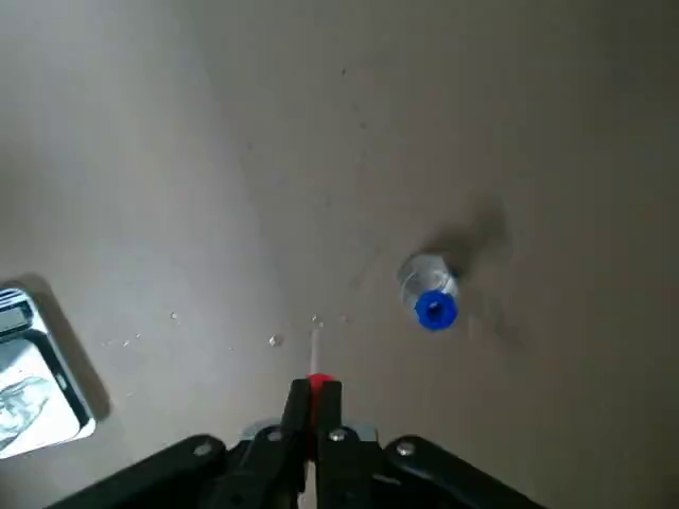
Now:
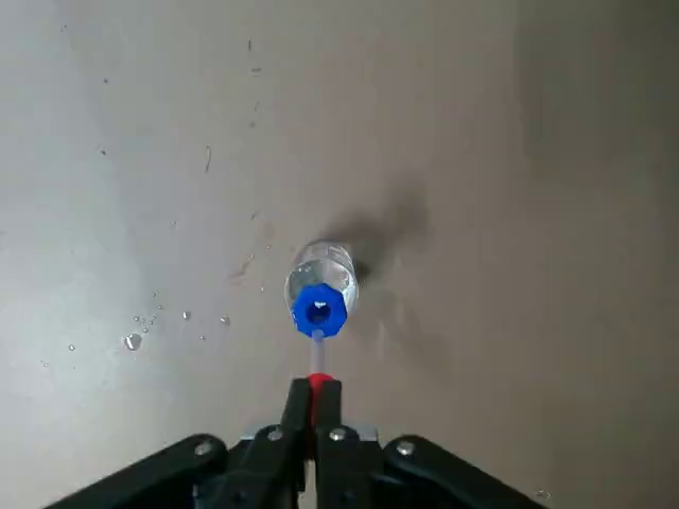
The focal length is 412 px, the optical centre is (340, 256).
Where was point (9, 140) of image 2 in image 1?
[185, 196]
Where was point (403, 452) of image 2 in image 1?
on the gripper
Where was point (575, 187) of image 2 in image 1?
[637, 190]
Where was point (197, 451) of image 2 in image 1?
on the gripper
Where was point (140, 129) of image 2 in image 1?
[278, 178]
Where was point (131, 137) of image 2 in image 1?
[271, 185]
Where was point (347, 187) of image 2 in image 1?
[440, 208]
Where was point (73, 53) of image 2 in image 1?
[228, 128]
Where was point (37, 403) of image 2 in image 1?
[208, 389]
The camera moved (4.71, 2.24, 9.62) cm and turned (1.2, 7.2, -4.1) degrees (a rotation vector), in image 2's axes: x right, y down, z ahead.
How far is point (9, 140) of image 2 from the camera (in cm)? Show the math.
Match in image 1: (185, 196)
Lens distortion: small
Without the rotation = (185, 196) rotated by (-1.2, -7.2, 4.1) degrees = (128, 188)
Parallax in x = 128 - 9 = 119 px
Pixels from centre = 128 - 340 = -212 px
Depth = (focal length * move right - pixels from centre * move ahead) / parallax = (412 * 4.71 - (-212) * 9.62) / 119 = (1940.52 - (-2039.44)) / 119 = 3979.96 / 119 = 33.4 cm
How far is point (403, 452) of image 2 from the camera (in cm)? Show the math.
Match in image 1: it moves with the camera, so can't triangulate
Depth ~ 10.0 cm
